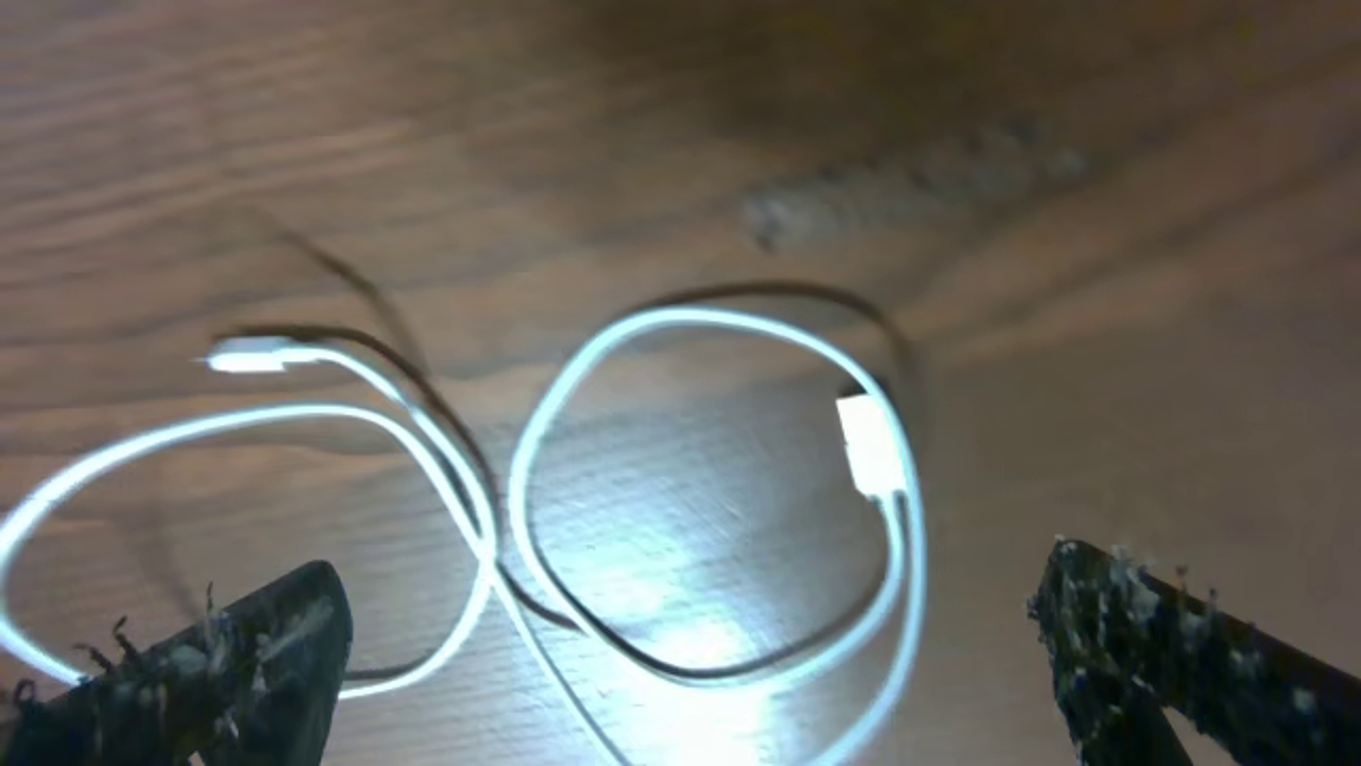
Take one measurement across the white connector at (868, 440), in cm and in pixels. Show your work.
Actual size ~ 2.9 cm
Edge pixels: (855, 393), (883, 494)
Apparent size = sqrt((883 - 855)**2 + (494 - 393)**2) = 105 px
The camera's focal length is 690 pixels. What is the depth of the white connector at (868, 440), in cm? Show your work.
Depth = focal length * actual size / apparent size = 690 * 2.9 / 105 = 19.1 cm
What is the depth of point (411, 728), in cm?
21.0
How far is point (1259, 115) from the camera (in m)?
0.16
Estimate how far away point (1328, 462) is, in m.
0.18
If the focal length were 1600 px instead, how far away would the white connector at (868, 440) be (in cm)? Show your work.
Depth = focal length * actual size / apparent size = 1600 * 2.9 / 105 = 44.2 cm
